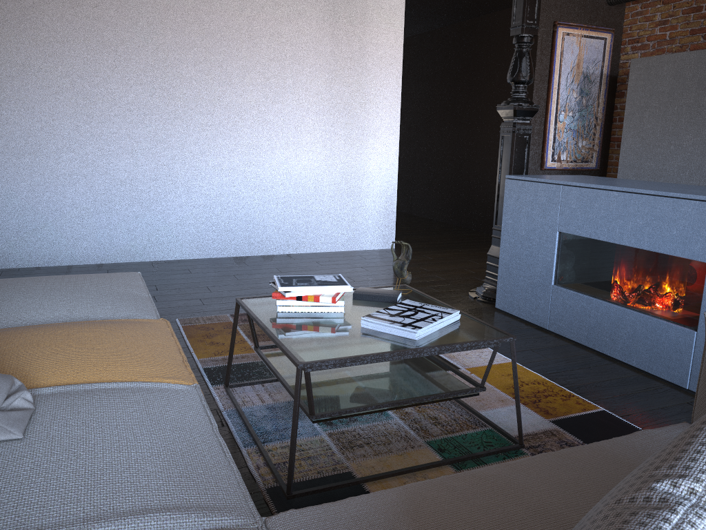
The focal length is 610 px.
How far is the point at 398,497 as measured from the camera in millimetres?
1151

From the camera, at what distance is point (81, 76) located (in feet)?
14.9

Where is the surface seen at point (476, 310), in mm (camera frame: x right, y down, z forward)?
(769, 262, 3819)

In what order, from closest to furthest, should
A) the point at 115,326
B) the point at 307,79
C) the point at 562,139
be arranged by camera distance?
the point at 115,326
the point at 307,79
the point at 562,139

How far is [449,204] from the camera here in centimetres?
774

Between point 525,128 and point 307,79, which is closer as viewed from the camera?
point 525,128

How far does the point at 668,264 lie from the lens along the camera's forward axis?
107 inches

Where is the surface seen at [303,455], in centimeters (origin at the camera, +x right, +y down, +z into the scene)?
(-16, 61, 201)

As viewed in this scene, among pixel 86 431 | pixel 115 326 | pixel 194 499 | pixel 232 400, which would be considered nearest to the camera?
pixel 194 499

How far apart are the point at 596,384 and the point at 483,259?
9.28 feet

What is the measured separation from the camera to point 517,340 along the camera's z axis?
3.27 meters

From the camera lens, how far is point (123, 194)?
483 centimetres

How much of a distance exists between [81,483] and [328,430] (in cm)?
118

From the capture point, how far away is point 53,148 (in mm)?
4570

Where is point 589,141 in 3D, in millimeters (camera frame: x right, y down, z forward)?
(2526, -1359, 6540)

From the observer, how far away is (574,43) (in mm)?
6205

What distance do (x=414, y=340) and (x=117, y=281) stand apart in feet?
4.95

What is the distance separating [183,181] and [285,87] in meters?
1.17

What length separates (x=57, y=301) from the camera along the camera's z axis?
235 centimetres

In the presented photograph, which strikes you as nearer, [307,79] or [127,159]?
[127,159]

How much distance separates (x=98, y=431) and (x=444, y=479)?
722 mm

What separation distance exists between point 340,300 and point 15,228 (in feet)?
11.3
